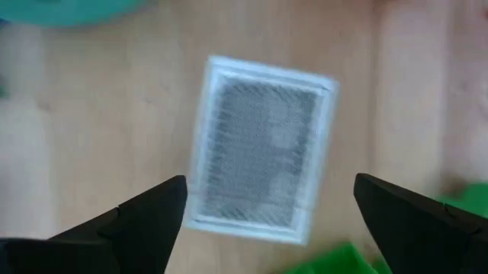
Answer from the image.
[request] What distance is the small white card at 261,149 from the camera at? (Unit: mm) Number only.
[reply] 149
